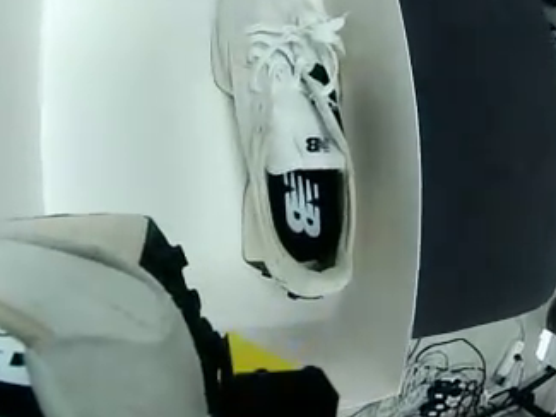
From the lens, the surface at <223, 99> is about 12.8in away.
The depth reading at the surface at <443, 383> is 50.7in.
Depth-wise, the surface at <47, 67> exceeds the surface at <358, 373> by 1.5in.
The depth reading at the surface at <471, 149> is 15.0in.
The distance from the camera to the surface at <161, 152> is 12.6in.
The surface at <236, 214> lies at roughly 13.2in from the camera.
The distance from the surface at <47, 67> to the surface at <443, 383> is 64.5in.
